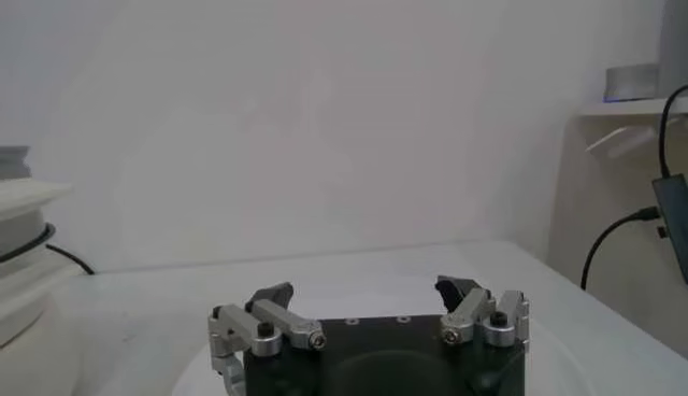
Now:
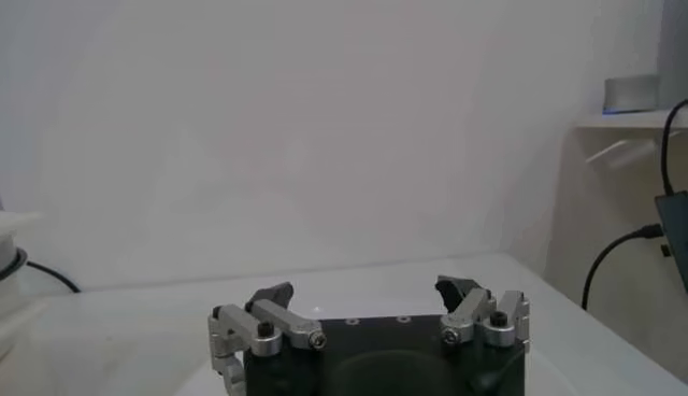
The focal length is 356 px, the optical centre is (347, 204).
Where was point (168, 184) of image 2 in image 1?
[179, 170]
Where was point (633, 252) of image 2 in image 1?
[631, 238]
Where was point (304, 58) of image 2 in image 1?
[313, 47]
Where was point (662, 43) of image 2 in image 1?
[663, 33]
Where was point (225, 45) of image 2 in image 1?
[235, 34]
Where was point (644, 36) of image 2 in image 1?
[645, 26]
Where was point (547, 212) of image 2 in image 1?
[548, 199]
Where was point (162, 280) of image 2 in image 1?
[173, 264]
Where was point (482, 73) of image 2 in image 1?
[486, 62]
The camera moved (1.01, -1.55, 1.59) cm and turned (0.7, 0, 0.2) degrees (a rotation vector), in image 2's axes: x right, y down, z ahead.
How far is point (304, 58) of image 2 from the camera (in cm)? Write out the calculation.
In image 1: (313, 47)
Lens distortion: small
With the camera's turn undone = (313, 47) rotated by (-0.7, 0, -0.2) degrees = (313, 52)
Disparity in x = 313 - 304 = 9 px, too small to triangulate
Estimated depth ≈ 51.6 cm
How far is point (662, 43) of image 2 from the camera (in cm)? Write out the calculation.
In image 1: (663, 33)
Lens distortion: small
With the camera's turn undone = (663, 33) rotated by (-0.7, 0, -0.2) degrees = (661, 37)
Disparity in y = 37 - 43 = -6 px, too small to triangulate
Estimated depth ≈ 52.7 cm
